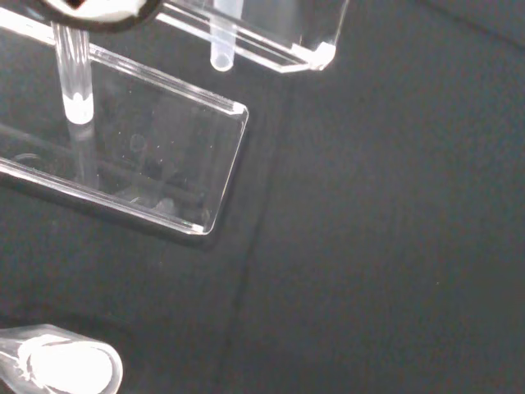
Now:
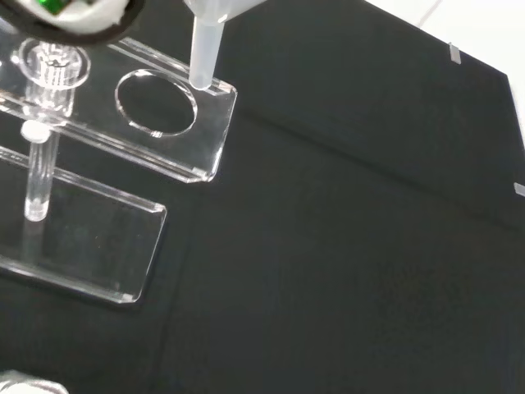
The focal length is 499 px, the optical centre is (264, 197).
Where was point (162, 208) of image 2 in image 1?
[243, 108]
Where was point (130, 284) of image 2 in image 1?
[201, 211]
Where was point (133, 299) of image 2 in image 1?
[204, 231]
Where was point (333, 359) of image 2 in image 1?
[464, 314]
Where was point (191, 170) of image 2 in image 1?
[289, 49]
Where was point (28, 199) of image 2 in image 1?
[65, 92]
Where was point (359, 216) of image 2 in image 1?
[509, 120]
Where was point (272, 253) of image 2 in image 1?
[388, 171]
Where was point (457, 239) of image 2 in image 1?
out of view
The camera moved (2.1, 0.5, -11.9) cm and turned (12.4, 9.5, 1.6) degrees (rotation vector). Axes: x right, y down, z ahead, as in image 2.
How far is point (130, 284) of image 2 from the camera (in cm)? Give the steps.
In image 1: (201, 211)
Lens distortion: small
With the camera's turn undone = (201, 211) rotated by (-12.4, -9.5, -1.6) degrees = (113, 327)
Shift in y = 327 − 284 = 43 px
Pixels from centre = 327 − 197 = 130 px
Depth = (focal length × move down − pixels from centre × move ahead) / shift = (499 × 0.5 − 130 × (-11.9)) / 43 = (249.5 − (-1547)) / 43 = 1796.5 / 43 = 41.8 cm
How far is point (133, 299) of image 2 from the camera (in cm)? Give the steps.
In image 1: (204, 231)
Lens distortion: small
With the camera's turn undone = (204, 231) rotated by (-12.4, -9.5, -1.6) degrees = (116, 349)
Shift in y = 349 − 299 = 50 px
Pixels from centre = 349 − 197 = 152 px
Depth = (focal length × move down − pixels from centre × move ahead) / shift = (499 × 0.5 − 152 × (-11.9)) / 50 = (249.5 − (-1808.8)) / 50 = 2058.3 / 50 = 41.2 cm
